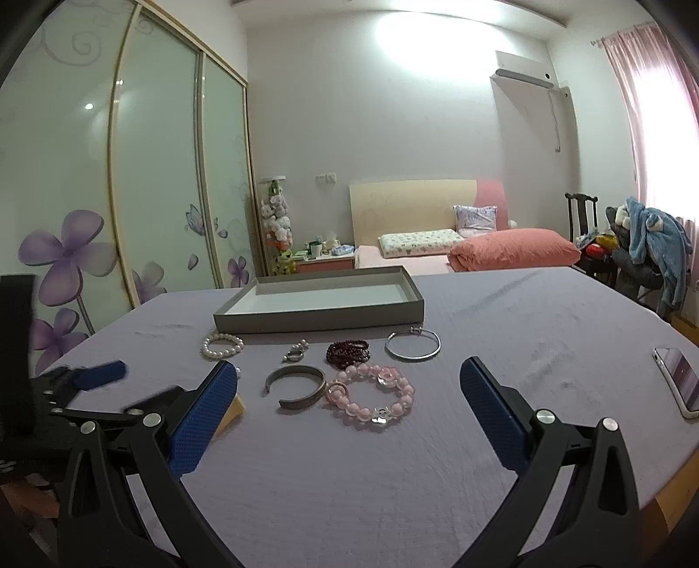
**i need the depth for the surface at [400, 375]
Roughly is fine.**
0.27 metres

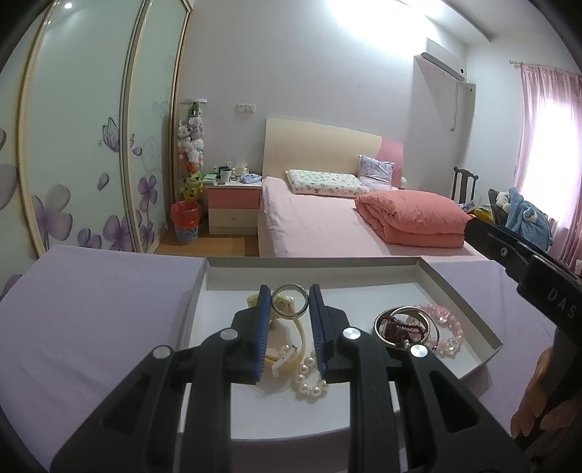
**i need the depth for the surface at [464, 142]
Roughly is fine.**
2.14 metres

